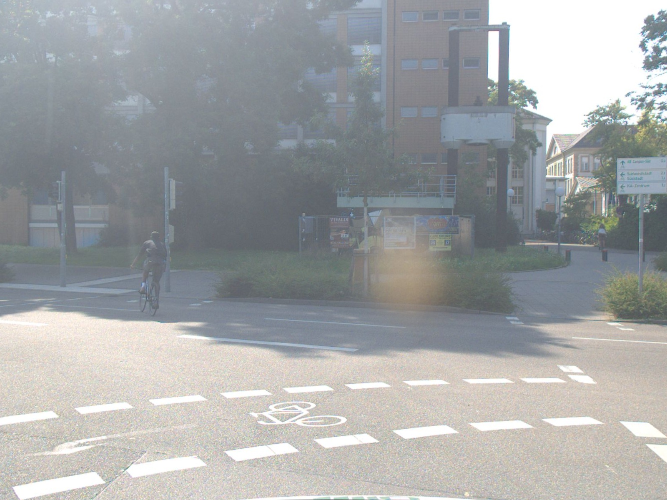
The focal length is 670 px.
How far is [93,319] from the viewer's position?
13.2 m

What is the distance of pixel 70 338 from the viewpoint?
10.7m

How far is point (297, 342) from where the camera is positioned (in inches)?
411

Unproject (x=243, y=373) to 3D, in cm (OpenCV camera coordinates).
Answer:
(-106, 138, 788)

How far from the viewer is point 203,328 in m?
12.1

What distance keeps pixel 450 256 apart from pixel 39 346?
18516 millimetres

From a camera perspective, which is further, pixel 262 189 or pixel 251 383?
pixel 262 189

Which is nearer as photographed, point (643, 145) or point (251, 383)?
point (251, 383)

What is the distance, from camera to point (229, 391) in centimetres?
698

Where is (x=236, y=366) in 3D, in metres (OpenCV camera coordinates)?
(-1.21, 1.39, 8.45)

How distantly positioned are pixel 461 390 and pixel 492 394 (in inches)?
13.7

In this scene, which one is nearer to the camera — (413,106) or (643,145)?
(643,145)

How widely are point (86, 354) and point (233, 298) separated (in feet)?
28.2

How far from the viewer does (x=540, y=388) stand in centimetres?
734

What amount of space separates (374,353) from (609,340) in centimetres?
430

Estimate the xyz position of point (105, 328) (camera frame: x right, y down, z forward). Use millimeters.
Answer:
(-4032, 1326, 11873)

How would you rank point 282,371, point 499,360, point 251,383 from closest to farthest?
1. point 251,383
2. point 282,371
3. point 499,360

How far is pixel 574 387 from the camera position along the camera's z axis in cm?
742

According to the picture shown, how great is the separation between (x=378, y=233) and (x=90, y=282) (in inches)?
444

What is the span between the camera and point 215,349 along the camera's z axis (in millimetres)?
9605

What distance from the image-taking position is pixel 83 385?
23.5 feet

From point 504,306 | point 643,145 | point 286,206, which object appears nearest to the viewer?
point 504,306

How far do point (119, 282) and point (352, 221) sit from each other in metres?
9.69
